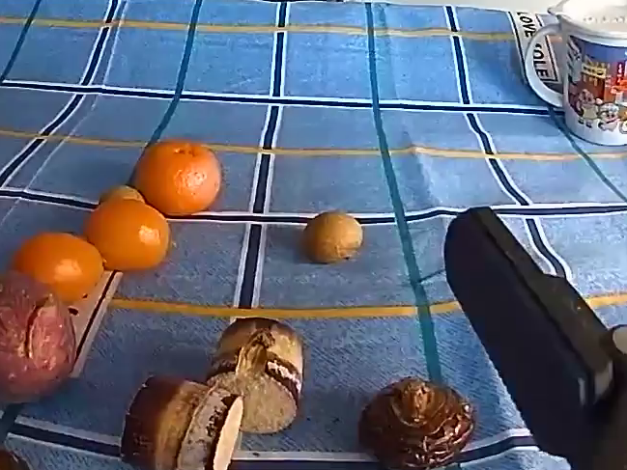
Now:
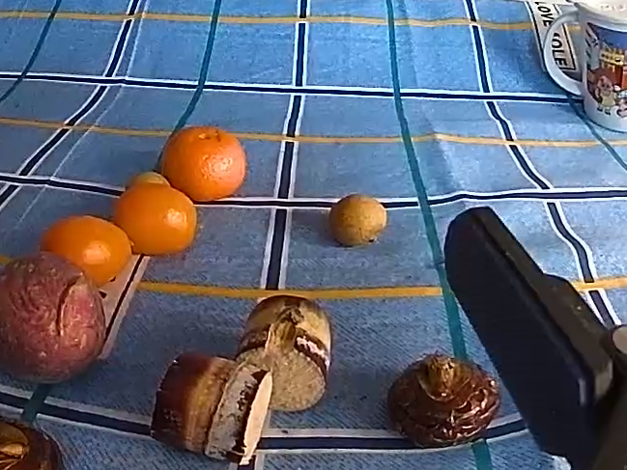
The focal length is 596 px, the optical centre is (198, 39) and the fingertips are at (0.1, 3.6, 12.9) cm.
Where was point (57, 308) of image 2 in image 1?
[26, 329]
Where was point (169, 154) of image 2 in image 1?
[143, 168]
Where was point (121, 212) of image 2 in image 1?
[94, 227]
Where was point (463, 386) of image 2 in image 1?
[436, 412]
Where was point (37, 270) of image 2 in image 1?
[6, 291]
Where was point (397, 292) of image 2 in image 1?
[372, 312]
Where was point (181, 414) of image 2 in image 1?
[150, 438]
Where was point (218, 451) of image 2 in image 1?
out of view
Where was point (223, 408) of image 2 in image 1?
[192, 434]
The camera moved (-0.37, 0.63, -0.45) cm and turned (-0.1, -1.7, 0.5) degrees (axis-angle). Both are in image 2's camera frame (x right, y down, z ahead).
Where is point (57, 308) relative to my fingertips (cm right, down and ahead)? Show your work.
Same point in image 1: (26, 329)
Lens distortion: too large to triangulate
Depth ≈ 18.0 cm
Right of the camera ≈ -4.7 cm
Down from the camera ≈ 9.0 cm
Offset = (right, down, depth) - fingertips = (-4.7, 9.0, 18.0) - (0.1, 3.6, 12.9) = (-4.8, 5.4, 5.1) cm
Between the fingers? no
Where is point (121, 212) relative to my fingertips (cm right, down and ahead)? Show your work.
Same point in image 1: (94, 227)
Lens distortion: too large to triangulate
Depth ≈ 26.8 cm
Right of the camera ≈ -3.6 cm
Down from the camera ≈ 8.1 cm
Offset = (right, down, depth) - fingertips = (-3.6, 8.1, 26.8) - (0.1, 3.6, 12.9) = (-3.7, 4.5, 13.9) cm
Between the fingers? no
